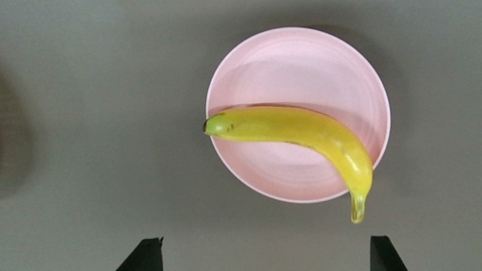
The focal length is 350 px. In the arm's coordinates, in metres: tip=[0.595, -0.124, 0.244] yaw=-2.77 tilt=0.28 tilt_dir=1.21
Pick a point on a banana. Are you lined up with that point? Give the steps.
Banana: pixel (298, 126)
Going straight down, the gripper lands at: (318, 101)
Offset right in the picture ≈ -0.016 m
Offset up in the picture ≈ -0.019 m
Picture right, in the arm's axes = (cos(yaw), sin(yaw)) = (cos(-2.77), sin(-2.77)) = (-0.932, -0.363)
Picture up, in the arm's axes = (-sin(yaw), cos(yaw)) = (0.363, -0.932)
Move = offset right × picture right + offset up × picture up = -0.016 × (-0.932, -0.363) + (-0.019) × (0.363, -0.932) = (0.008, 0.024) m
Goal = tip + move = (0.595, -0.124) + (0.008, 0.024) = (0.603, -0.100) m
Length of the move = √(0.008² + 0.024²) = 0.025 m
Lined up (within 0.02 m)? 0.025 ≥ 0.02, so no
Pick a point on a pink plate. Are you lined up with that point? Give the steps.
Pink plate: pixel (286, 67)
Going straight down, the gripper lands at: (318, 101)
Offset right in the picture ≈ -0.034 m
Offset up in the picture ≈ 0.037 m
Picture right, in the arm's axes = (cos(yaw), sin(yaw)) = (cos(-2.77), sin(-2.77)) = (-0.932, -0.363)
Picture up, in the arm's axes = (-sin(yaw), cos(yaw)) = (0.363, -0.932)
Move = offset right × picture right + offset up × picture up = -0.034 × (-0.932, -0.363) + 0.037 × (0.363, -0.932) = (0.045, -0.022) m
Goal = tip + move = (0.595, -0.124) + (0.045, -0.022) = (0.640, -0.146) m
Length of the move = √(0.045² + (-0.022)²) = 0.050 m
Lined up (within 0.02 m)? 0.050 ≥ 0.02, so no
